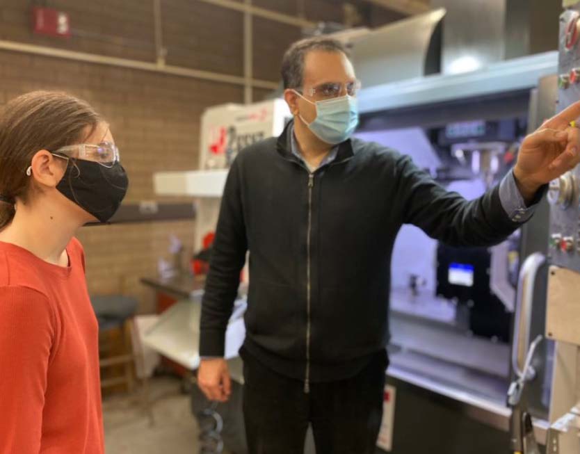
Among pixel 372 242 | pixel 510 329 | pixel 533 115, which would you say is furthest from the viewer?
pixel 510 329

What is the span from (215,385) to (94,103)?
2.60 meters

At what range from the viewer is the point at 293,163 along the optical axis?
1.37 m

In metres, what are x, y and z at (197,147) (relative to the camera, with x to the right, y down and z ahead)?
(-0.76, -0.65, 4.06)

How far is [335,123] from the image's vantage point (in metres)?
1.35

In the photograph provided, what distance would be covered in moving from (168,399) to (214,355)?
2.20m

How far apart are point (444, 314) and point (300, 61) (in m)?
1.74

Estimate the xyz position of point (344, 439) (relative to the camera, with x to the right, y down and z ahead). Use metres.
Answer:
(0.15, 0.58, 1.34)

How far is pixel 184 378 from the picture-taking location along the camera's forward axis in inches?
142

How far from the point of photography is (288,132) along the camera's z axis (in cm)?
145

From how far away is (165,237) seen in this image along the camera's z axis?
3910 mm

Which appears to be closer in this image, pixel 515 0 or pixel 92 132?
pixel 92 132

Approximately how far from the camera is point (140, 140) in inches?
146

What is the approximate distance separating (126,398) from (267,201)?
255 centimetres

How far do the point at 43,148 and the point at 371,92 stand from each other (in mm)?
1614

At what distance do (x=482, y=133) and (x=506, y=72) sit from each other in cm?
55

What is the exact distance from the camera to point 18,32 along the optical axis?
10.3 feet

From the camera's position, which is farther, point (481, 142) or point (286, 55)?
point (481, 142)

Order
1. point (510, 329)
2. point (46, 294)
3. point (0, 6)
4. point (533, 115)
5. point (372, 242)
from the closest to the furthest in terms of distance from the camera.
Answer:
1. point (46, 294)
2. point (372, 242)
3. point (533, 115)
4. point (510, 329)
5. point (0, 6)

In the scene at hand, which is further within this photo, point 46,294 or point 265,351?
point 265,351

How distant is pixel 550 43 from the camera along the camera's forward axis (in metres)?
1.72

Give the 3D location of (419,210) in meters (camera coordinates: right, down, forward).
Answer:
(0.34, -0.04, 1.31)

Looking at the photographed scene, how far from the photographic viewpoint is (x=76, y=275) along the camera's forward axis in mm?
1014
